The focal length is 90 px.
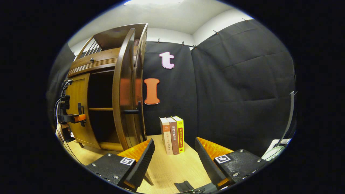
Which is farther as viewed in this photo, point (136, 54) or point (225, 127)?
point (225, 127)

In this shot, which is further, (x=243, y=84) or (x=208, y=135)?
(x=208, y=135)

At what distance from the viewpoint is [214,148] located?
0.092 metres

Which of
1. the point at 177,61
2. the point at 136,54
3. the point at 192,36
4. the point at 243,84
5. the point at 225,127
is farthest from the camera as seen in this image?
the point at 192,36

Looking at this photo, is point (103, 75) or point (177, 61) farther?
point (177, 61)

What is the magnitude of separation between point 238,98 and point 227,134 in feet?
1.365

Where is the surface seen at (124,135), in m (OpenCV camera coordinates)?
(-0.078, 0.066, 0.111)

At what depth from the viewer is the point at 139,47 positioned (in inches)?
15.63

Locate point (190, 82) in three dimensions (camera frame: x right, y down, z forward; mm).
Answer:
(219, -237, 1063)

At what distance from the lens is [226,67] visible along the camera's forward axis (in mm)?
690

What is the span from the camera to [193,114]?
1.036 m

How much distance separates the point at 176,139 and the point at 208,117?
57.4 centimetres

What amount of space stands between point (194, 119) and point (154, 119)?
493mm

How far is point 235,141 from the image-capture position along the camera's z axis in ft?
1.853

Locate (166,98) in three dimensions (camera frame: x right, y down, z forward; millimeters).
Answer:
(-74, -3, 976)

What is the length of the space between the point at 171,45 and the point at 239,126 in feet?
4.686

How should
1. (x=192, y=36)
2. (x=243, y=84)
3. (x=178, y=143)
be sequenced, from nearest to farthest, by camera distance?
(x=178, y=143) < (x=243, y=84) < (x=192, y=36)

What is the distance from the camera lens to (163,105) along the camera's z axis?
96.3 cm

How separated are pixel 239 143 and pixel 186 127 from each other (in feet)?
2.202

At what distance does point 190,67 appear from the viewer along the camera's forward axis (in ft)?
3.574

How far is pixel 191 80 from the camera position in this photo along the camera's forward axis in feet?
3.518

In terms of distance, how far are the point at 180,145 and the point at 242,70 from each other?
84.6cm

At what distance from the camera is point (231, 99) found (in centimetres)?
66.4
